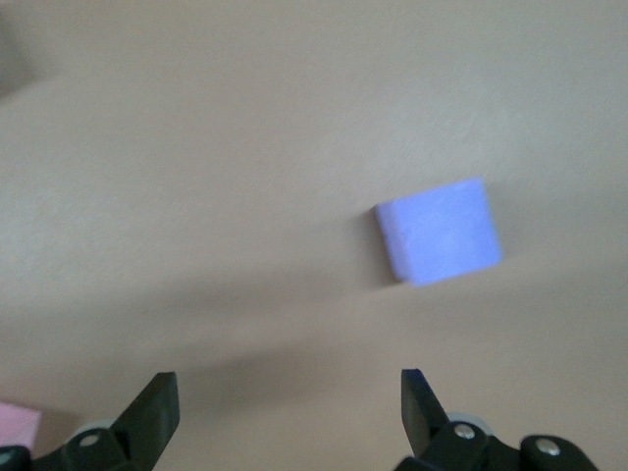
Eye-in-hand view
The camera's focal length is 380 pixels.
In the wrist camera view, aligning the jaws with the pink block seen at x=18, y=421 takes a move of 22.9 cm left and 10.5 cm down.
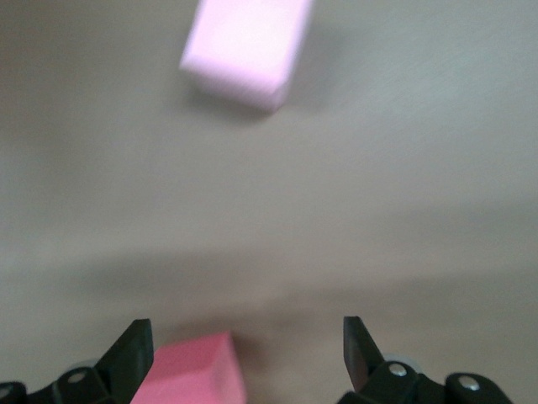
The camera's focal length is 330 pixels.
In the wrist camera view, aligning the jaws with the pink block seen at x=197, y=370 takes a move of 3.8 cm left and 5.6 cm down.
